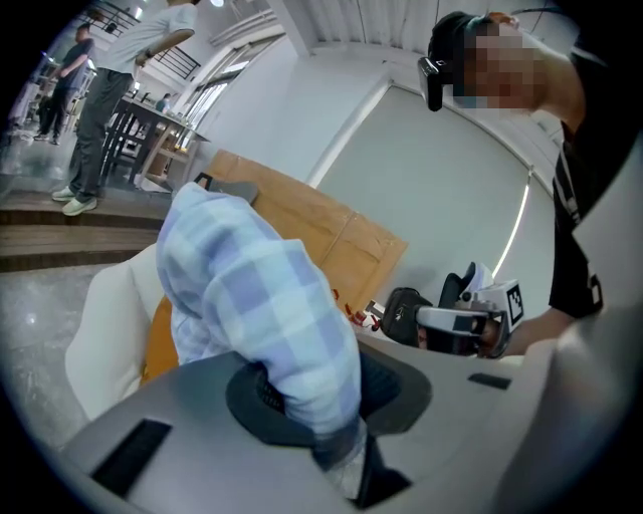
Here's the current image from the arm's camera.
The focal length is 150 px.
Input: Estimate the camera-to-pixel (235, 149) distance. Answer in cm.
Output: 124.7 centimeters
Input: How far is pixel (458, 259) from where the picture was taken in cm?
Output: 100.7 centimeters
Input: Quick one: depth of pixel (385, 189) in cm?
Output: 111.2 centimeters
